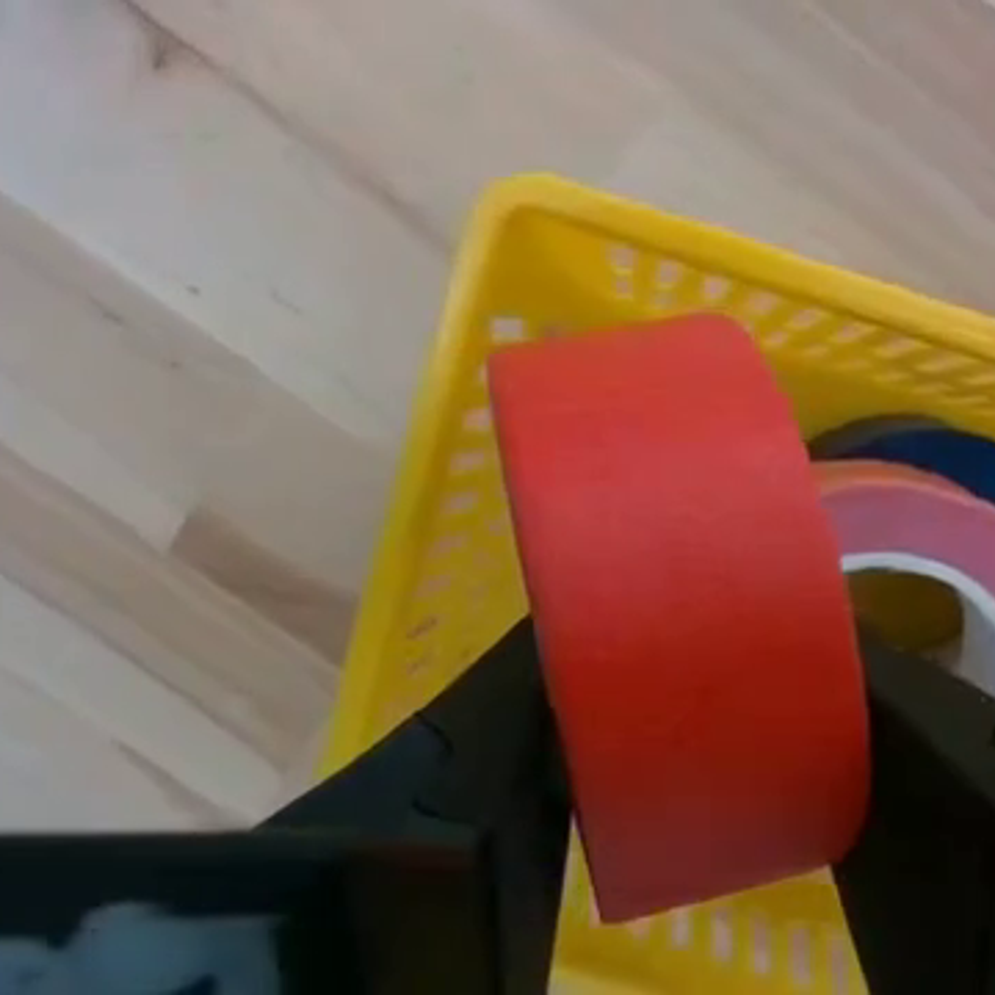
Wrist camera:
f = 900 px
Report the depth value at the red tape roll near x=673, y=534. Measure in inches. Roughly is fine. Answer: Looks like 3 in.
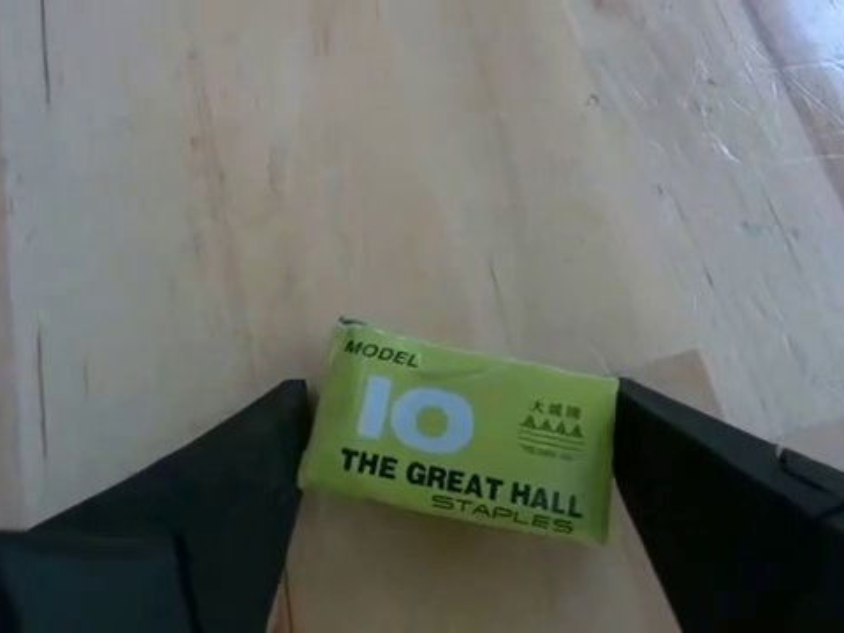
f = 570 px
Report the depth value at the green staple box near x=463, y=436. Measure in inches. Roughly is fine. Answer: Looks like 4 in.
